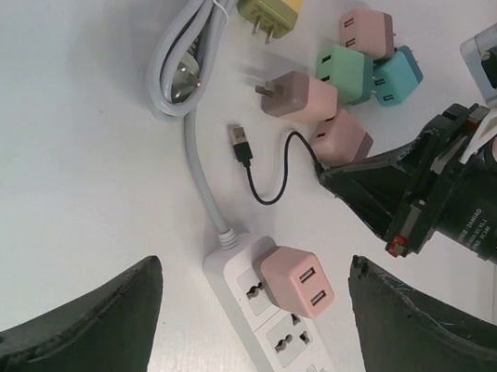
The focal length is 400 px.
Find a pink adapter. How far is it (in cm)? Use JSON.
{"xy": [288, 266], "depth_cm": 25.4}
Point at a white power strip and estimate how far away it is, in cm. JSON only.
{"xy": [281, 338], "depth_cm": 29.8}
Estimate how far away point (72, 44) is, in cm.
24.4
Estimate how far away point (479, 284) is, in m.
0.505
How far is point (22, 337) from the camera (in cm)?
7.6
